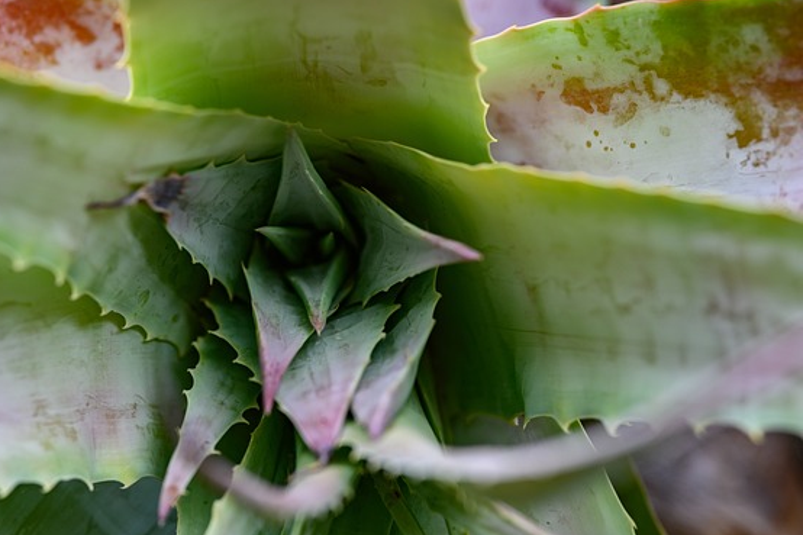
The estimate for the length of the pink-tinged leaf located at (206, 415) is 45 mm.
The camera sees the rosette of leaves located at (299, 302) at a depth of 372 mm.
A gripper closing on the young central leaf located at (274, 322) needs an opening of about 13 mm.
A string stretched from the pink-tinged leaf located at (206, 415) to the rosette of leaves located at (299, 302) would measure 37 mm.
